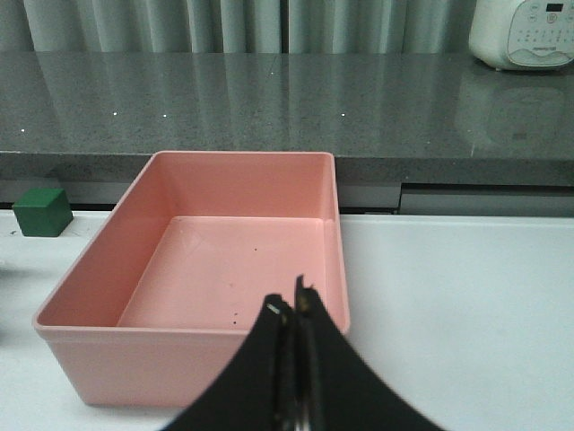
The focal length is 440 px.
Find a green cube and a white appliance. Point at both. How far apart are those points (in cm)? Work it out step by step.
Green cube: at (42, 211), depth ≈ 58.4 cm
White appliance: at (517, 35), depth ≈ 88.5 cm
Gap in the image plane ≈ 85.2 cm
Depth gap = 88.5 - 58.4 = 30.1 cm
Distance = sqrt(gap in the image plane^2 + depth gap^2) = sqrt(85.2^2 + 30.1^2) = 90.4 cm
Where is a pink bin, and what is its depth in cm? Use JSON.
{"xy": [212, 233], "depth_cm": 60.1}
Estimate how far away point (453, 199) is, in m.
0.631
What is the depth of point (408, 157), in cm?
59.5
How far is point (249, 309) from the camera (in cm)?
47.9
